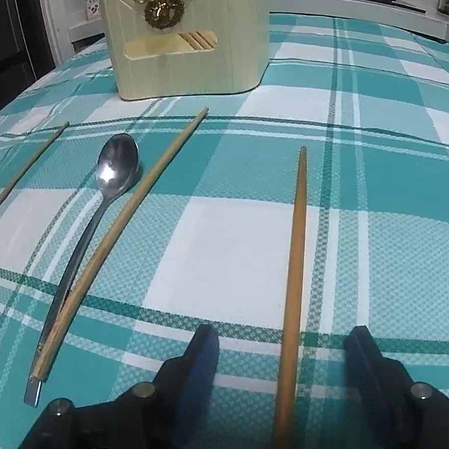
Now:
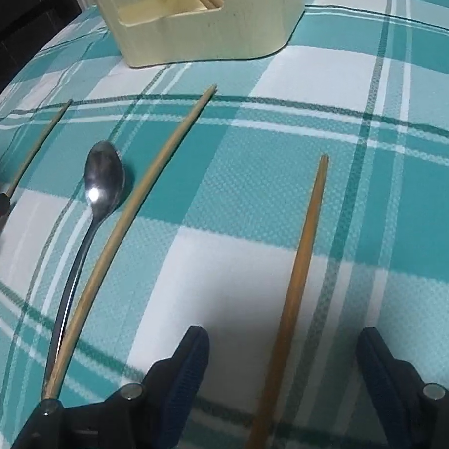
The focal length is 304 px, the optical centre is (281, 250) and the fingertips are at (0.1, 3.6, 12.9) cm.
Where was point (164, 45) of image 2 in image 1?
[160, 79]
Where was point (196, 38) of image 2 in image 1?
[189, 74]
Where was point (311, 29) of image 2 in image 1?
[277, 74]
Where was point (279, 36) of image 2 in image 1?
[255, 77]
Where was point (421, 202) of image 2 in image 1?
[380, 172]
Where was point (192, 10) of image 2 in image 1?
[188, 50]
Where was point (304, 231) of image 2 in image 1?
[297, 192]
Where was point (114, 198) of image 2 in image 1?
[125, 183]
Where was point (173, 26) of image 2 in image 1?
[171, 63]
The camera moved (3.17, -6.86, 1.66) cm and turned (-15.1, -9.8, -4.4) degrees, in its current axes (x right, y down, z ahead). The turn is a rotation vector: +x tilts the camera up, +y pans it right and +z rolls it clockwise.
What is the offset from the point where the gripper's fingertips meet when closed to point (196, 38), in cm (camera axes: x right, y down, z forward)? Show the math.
Same point in image 1: (189, 74)
Lens distortion: large, but it has little effect on this depth
Corrected for the turn = (189, 74) rotated by (15.1, 9.8, 4.4) degrees = (249, -52)
Parallax in y = -52 - 38 = -90 px
Pixels from centre = -52 - 250 = -302 px
Depth = (focal length * move down - pixels from centre * move ahead) / parallax = (304 * (-6.86) - (-302) * 1.66) / (-90) = (-2085.44 - (-501.32)) / (-90) = -1584.12 / (-90) = 17.6 cm
Right of the camera ≈ -6.3 cm
Down from the camera ≈ -15.5 cm
From the fingertips = (right, down, depth) - fingertips = (-6.3, -15.5, 17.6) - (0.1, 3.6, 12.9) = (-6.4, -19.1, 4.7) cm
Between the fingers? no
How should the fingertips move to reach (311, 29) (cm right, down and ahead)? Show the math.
Same point in image 1: (277, 74)
Lens distortion: too large to triangulate
Estimated depth ≈ 21.4 cm
Right of the camera ≈ 2.7 cm
Down from the camera ≈ -19.4 cm
From the fingertips = (right, down, depth) - fingertips = (2.7, -19.4, 21.4) - (0.1, 3.6, 12.9) = (2.6, -23.0, 8.5) cm
Between the fingers? no
